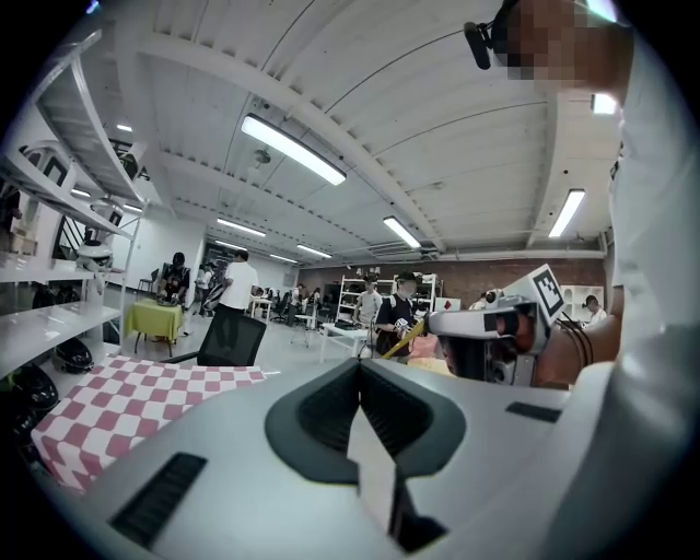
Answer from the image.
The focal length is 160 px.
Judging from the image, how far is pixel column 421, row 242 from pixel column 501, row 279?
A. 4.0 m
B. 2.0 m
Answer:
B
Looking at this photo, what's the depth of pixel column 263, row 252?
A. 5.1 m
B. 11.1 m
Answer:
A
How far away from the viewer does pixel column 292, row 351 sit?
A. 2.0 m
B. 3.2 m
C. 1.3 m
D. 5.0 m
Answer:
B
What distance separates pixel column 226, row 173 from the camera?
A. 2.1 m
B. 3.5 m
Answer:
A
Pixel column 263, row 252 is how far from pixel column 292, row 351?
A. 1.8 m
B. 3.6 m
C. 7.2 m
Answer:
B
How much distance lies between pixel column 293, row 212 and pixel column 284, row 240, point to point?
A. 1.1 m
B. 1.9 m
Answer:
B
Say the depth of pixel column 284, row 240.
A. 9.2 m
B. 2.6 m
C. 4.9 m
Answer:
C
